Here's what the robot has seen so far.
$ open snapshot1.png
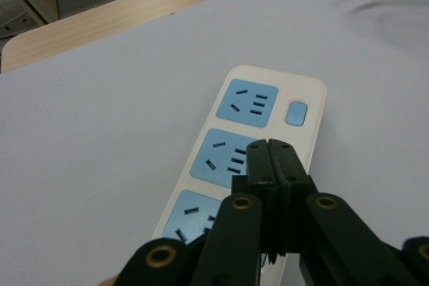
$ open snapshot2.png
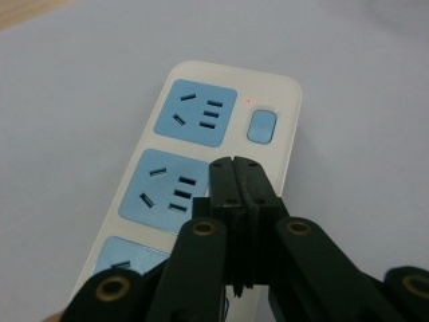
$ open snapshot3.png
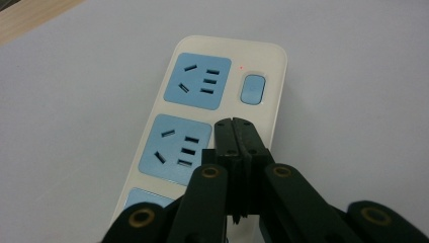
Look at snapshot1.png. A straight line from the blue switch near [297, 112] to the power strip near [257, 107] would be 2.6 cm long.
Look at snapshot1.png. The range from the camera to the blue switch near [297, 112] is 16.4 cm.
